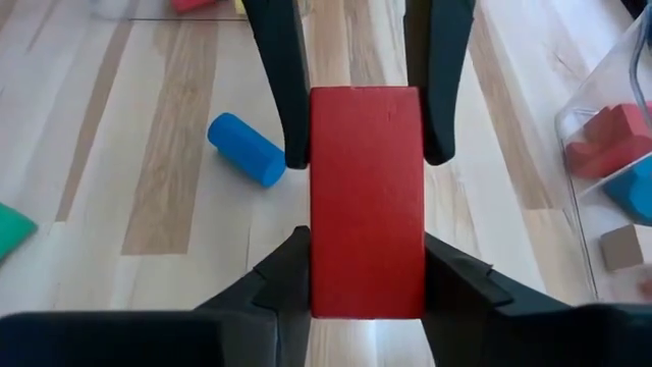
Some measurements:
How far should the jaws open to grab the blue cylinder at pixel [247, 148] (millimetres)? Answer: Approximately 32 millimetres
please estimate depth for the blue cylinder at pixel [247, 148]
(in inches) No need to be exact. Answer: Approximately 10 inches
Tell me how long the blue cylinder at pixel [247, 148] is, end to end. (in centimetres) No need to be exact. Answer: Approximately 7 centimetres
